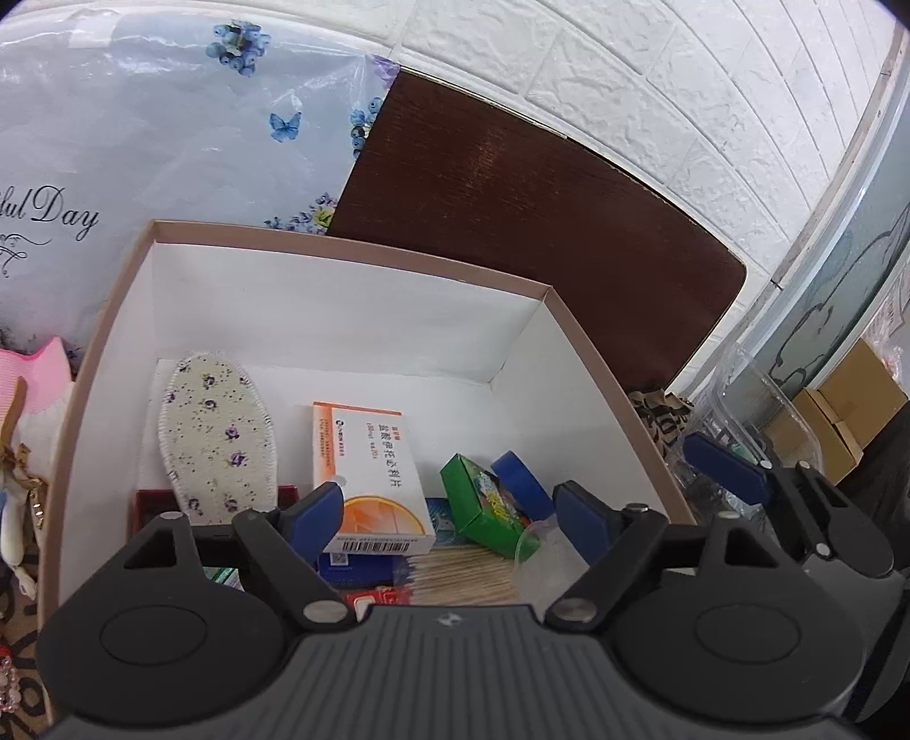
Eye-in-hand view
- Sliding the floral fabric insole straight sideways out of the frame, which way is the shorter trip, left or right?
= left
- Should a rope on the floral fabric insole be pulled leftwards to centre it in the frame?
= no
